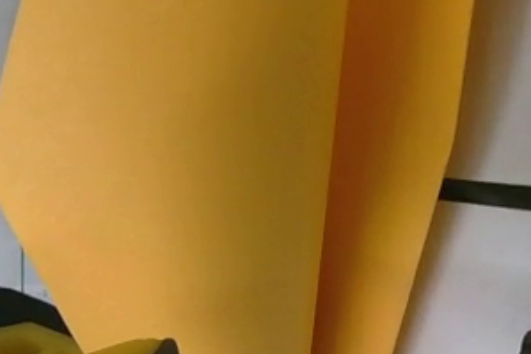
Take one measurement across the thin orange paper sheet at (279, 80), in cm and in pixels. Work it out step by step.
Real size ≈ 7.1 cm
Opposite edges: (19, 16), (453, 124)
Apparent size = √((453 − 19)² + (124 − 16)²) = 447 px
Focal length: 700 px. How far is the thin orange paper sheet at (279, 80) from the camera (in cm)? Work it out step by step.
Depth = focal length × real size ÷ apparent size = 700 × 7.1 ÷ 447 = 11.1 cm
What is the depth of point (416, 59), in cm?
12.5
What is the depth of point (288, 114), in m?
0.11
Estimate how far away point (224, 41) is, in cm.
10.3
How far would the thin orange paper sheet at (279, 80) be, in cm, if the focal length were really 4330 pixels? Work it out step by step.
Depth = focal length × real size ÷ apparent size = 4330 × 7.1 ÷ 447 = 68.8 cm
